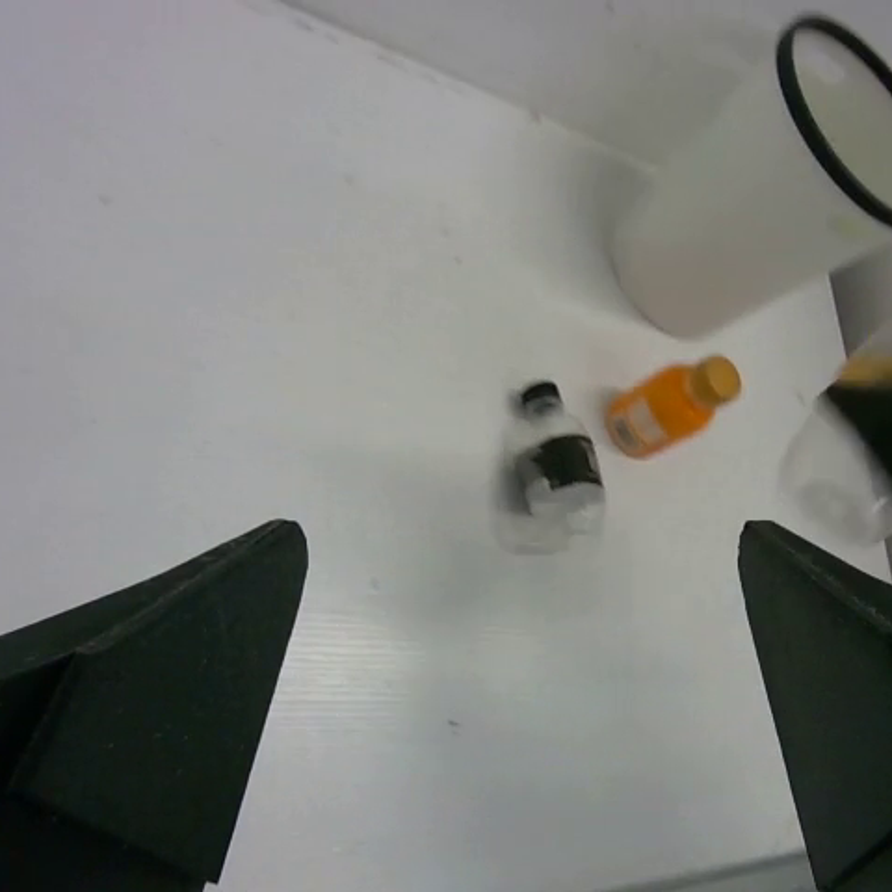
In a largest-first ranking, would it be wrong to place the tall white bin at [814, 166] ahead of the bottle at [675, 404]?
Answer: no
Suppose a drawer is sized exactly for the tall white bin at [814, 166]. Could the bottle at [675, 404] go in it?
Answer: yes
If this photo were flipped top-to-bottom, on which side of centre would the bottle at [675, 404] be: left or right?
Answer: right
